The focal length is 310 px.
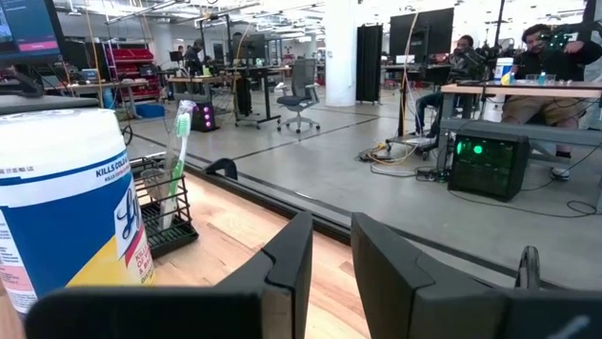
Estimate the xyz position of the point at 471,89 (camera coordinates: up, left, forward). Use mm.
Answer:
(676, -1454, 2594)

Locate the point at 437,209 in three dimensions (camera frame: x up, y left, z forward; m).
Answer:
(-0.332, -1.120, 2.507)

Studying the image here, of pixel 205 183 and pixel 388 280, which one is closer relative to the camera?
pixel 388 280

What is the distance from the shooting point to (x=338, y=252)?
1.397ft

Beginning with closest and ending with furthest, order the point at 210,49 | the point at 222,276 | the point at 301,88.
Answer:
the point at 222,276 < the point at 301,88 < the point at 210,49

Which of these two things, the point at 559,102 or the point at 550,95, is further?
the point at 559,102

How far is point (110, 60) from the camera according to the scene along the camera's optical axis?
201.69 inches

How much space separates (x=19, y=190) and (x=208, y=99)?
5.512m

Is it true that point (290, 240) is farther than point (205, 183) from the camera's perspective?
No

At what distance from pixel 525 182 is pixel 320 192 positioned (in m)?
2.018

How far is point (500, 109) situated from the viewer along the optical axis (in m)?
3.030

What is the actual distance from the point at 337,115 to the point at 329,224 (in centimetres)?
559.3

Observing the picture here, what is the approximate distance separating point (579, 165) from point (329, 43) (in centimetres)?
423.2

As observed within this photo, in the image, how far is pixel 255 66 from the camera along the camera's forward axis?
16.555ft

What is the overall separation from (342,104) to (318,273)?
6.081m

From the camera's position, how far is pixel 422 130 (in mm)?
3858

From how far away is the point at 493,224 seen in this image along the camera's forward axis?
7.419 ft

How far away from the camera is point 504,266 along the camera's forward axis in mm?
1805

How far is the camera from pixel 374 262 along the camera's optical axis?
7.9 cm

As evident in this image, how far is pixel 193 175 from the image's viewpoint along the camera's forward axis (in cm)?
70.9

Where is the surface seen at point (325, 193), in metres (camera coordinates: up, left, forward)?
(-0.221, -0.222, 2.807)

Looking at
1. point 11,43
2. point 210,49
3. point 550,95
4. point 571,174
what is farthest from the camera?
point 210,49

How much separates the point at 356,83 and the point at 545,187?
396.7 centimetres
